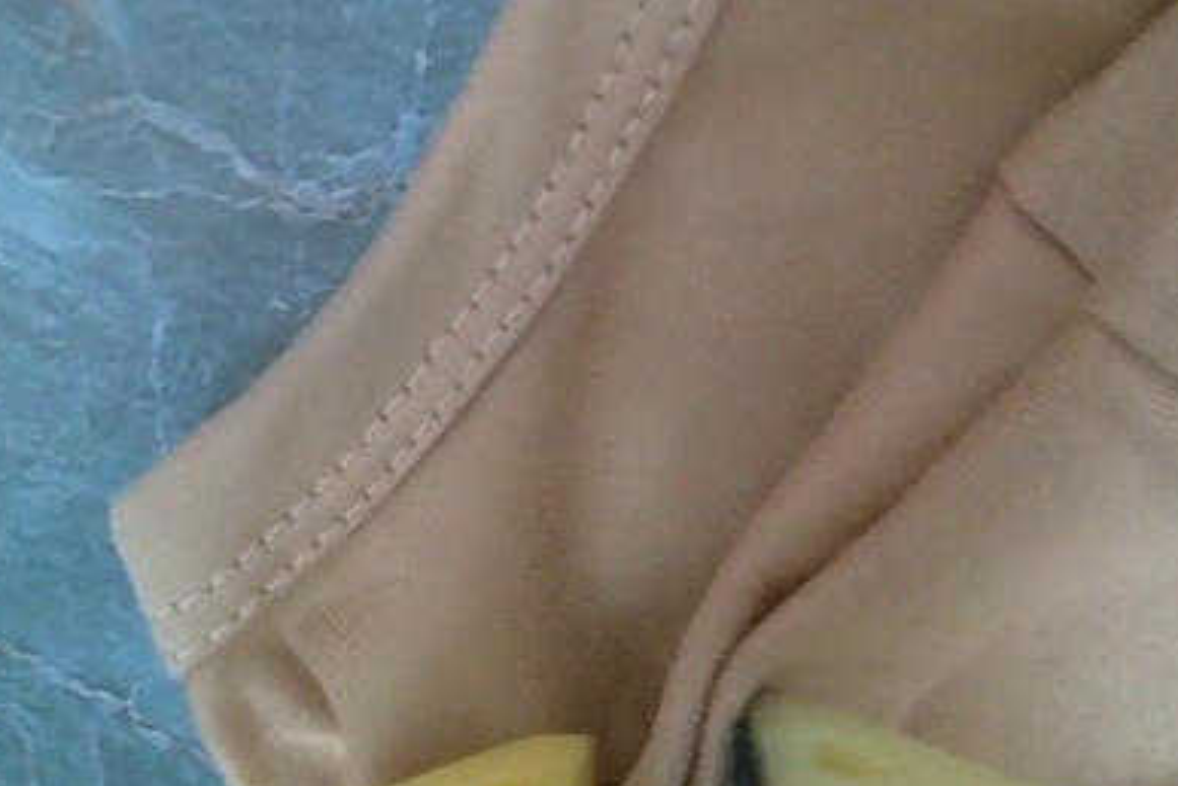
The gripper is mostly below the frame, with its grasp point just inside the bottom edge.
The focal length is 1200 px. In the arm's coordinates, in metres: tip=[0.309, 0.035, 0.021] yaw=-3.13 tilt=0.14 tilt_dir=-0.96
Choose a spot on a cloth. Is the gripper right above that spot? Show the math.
Cloth: pixel (999, 275)
Spot straight below the gripper: (663, 760)
Gap right in the picture ≈ 0.024 m
Gap up in the picture ≈ 0.038 m
Picture right, in the arm's axes = (cos(yaw), sin(yaw)) = (cos(-3.13), sin(-3.13)) = (-1.000, -0.012)
Picture up, in the arm's axes = (-sin(yaw), cos(yaw)) = (0.012, -1.000)
Move = gap right × picture right + gap up × picture up = 0.024 × (-1.000, -0.012) + 0.038 × (0.012, -1.000) = (-0.024, -0.038) m
New position = tip + move = (0.309, 0.035) + (-0.024, -0.038) = (0.285, -0.003) m
Distance to move = √((-0.024)² + (-0.038)²) = 0.045 m
Lined up (within 0.02 m)? 0.045 ≥ 0.02, so no
